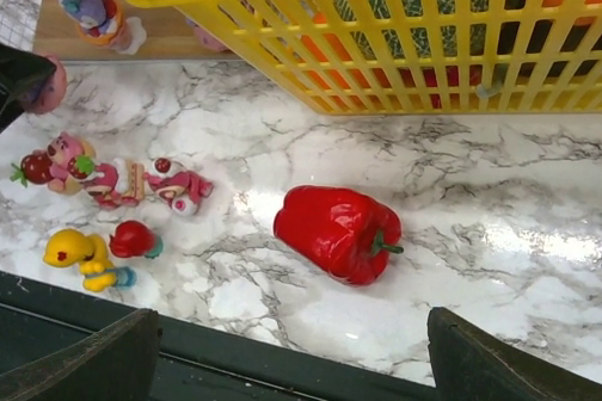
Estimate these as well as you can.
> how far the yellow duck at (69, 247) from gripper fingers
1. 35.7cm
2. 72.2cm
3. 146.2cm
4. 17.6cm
1
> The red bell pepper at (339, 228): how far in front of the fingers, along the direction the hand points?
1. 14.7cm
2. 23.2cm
1
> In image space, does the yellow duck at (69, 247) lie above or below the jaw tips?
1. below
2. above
2
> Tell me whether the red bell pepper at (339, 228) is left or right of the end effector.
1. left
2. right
2
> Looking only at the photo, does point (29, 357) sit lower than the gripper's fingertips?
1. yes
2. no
1
